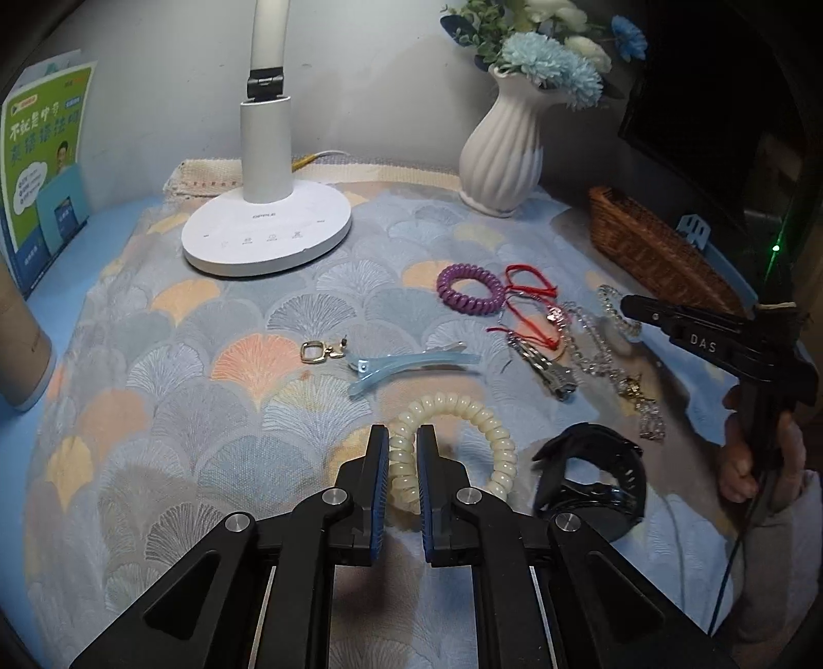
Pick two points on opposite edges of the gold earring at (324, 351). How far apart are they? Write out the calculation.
Physical size ≈ 2.7 cm
Edges: (299, 353), (345, 350)
Size in the image = sqrt((345 - 299)^2 + (353 - 350)^2) = 46 px
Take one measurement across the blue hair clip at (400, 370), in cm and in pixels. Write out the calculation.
Physical size ≈ 7.2 cm
Edges: (357, 376), (479, 361)
Size in the image = sqrt((479 - 357)^2 + (376 - 361)^2) = 123 px
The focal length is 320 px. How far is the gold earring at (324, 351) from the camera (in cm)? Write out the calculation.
Distance from the camera = focal length * physical size / size in the image = 320 * 2.7 / 46 = 18.8 cm
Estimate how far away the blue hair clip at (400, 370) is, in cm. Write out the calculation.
Distance from the camera = focal length * physical size / size in the image = 320 * 7.2 / 123 = 18.7 cm
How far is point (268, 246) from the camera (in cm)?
21.5
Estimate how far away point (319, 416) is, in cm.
15.4
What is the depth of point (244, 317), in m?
0.19
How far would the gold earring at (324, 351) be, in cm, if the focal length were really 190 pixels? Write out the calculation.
Distance from the camera = focal length * physical size / size in the image = 190 * 2.7 / 46 = 11.2 cm
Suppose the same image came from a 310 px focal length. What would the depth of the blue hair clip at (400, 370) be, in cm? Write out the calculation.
Distance from the camera = focal length * physical size / size in the image = 310 * 7.2 / 123 = 18.1 cm
